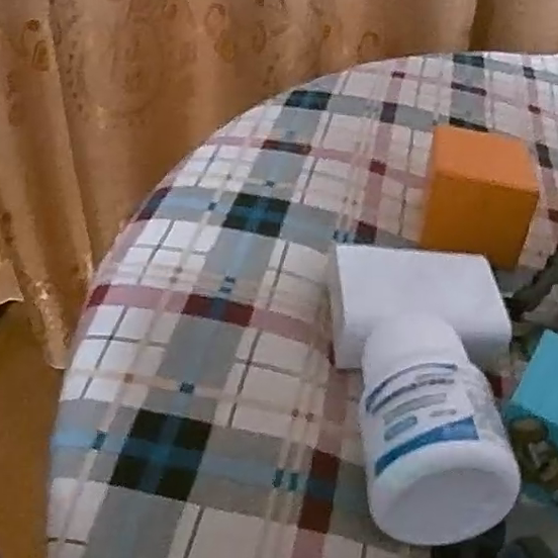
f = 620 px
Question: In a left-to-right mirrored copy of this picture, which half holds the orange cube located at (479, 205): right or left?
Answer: left

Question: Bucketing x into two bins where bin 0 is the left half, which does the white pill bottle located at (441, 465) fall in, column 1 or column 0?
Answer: column 1

